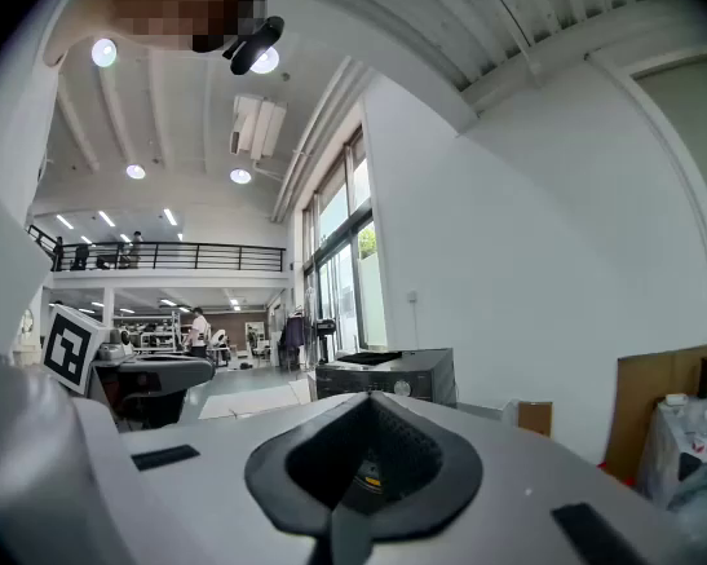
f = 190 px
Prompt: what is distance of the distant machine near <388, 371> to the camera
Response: Approximately 682 millimeters

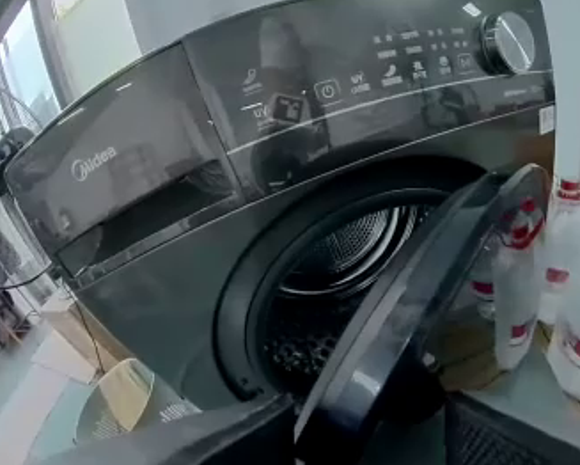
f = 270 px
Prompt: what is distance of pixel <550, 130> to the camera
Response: Approximately 231 millimeters

